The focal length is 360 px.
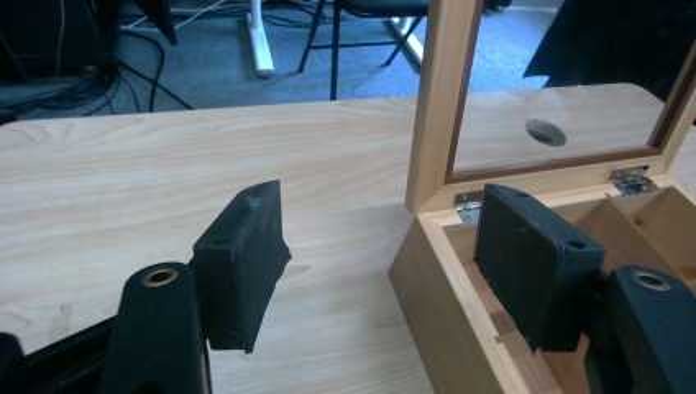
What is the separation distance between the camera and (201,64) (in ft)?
4.657

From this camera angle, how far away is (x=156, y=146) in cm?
31.9

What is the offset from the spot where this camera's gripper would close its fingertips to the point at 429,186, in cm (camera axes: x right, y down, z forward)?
(3.8, -1.4, 9.7)

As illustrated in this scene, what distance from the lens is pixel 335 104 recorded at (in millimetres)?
396

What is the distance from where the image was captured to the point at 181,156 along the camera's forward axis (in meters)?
0.316

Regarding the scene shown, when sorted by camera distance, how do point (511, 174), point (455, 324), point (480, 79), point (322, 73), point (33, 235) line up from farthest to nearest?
point (322, 73) > point (33, 235) > point (511, 174) > point (480, 79) > point (455, 324)

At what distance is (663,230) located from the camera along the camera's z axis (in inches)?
11.07

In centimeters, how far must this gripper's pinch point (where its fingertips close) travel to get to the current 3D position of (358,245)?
17.2

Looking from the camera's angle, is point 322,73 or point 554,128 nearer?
point 554,128

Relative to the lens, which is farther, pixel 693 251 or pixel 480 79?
pixel 693 251

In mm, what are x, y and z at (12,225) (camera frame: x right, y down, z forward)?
(-241, 20, 254)

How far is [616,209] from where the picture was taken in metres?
0.245

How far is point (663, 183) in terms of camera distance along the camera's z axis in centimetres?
27.3

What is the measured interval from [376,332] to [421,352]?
0.031 meters

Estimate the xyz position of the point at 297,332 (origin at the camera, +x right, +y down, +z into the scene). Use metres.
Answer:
(-0.033, 0.088, 0.233)

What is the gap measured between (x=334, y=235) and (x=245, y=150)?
0.398 ft

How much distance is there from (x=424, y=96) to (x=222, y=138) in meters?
0.219

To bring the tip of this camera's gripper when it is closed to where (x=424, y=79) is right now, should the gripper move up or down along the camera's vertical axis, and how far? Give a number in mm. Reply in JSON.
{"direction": "up", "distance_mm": 68}

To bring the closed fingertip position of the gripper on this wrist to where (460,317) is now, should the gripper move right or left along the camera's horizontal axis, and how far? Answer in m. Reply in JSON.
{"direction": "right", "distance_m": 0.048}

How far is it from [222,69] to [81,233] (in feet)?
4.320

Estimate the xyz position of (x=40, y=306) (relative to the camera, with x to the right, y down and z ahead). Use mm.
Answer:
(-194, 68, 222)

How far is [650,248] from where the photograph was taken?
0.228 meters

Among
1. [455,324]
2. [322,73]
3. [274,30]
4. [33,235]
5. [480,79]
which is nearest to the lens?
[455,324]

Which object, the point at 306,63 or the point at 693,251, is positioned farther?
the point at 306,63

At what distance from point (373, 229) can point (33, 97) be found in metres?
1.433

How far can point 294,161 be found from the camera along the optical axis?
331mm

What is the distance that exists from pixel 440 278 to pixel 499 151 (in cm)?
9.3
